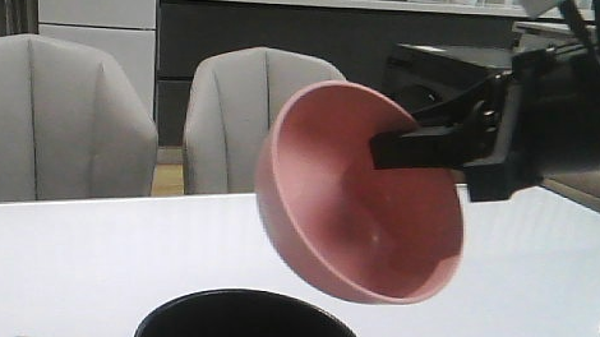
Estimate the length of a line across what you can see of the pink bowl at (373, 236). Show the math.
Physical size ≈ 12.9 cm
Edges: (288, 99), (421, 299)
Size in the image = √((421 − 288)² + (299 − 99)²) = 240 px
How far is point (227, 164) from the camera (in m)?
1.40
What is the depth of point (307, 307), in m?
0.49
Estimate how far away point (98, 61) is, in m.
1.33
